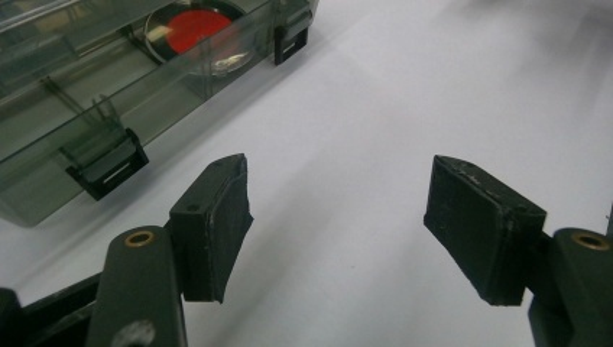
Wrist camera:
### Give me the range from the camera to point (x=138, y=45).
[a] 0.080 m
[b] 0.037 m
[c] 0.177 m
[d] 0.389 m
[c]

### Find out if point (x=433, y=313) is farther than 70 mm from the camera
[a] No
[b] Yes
[b]

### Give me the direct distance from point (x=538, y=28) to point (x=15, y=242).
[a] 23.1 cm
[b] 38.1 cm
[b]

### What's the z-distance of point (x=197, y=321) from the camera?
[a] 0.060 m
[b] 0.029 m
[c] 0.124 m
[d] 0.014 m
[c]

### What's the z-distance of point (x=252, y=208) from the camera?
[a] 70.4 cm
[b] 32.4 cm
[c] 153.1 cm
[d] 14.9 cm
[d]

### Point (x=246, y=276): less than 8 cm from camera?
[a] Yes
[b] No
[b]

